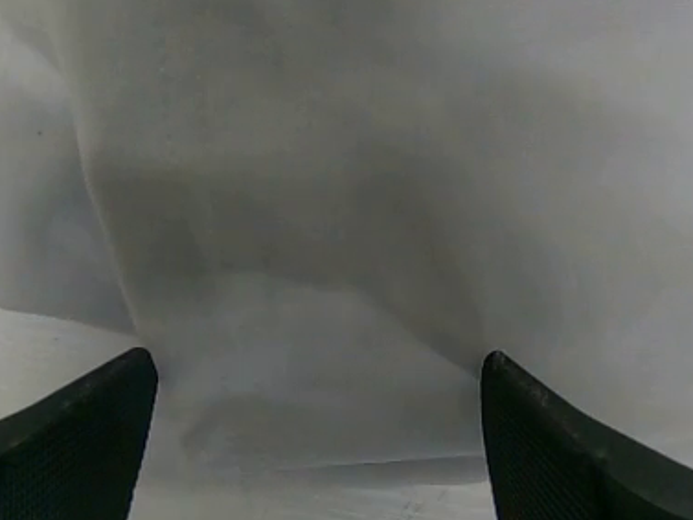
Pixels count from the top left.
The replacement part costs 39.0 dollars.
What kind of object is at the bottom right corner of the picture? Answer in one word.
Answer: Gripper
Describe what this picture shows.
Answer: A thin, greyish, slightly wrinkled sheet of material lies on a pale surface, with two dark gripper fingers reaching in from the bottom corners.
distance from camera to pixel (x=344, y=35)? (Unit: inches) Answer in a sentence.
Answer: It's about 5.3in away.
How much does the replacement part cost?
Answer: The replacement part costs 39.0 dollars.
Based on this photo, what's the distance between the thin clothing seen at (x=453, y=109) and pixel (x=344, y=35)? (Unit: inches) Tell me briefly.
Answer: roughly 1.0in
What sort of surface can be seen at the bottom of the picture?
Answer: A pale, lightly scuffed flat surface
